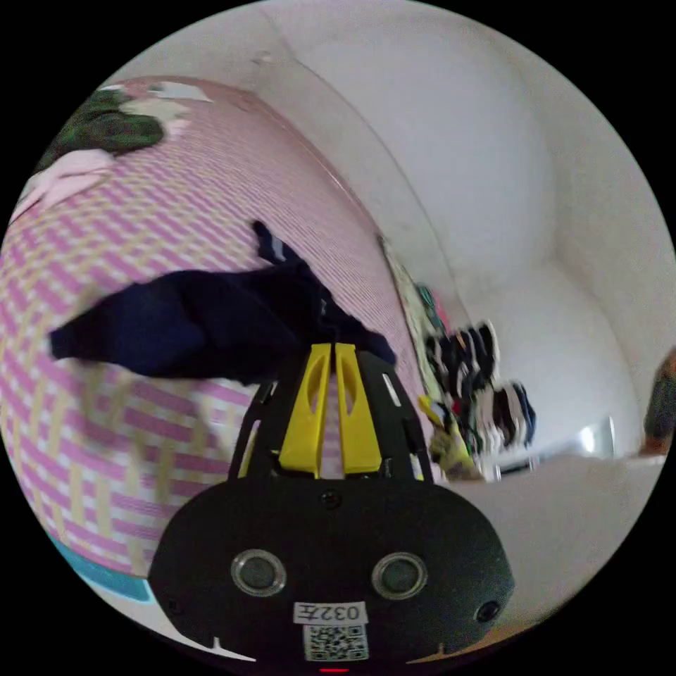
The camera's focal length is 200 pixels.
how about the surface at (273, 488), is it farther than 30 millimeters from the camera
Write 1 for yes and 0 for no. 1
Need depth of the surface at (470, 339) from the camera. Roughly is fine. approx. 1117 millimeters
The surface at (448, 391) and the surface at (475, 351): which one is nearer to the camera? the surface at (475, 351)
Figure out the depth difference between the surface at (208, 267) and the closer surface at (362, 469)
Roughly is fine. approx. 157 millimeters
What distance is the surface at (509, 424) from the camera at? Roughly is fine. approx. 744 millimeters
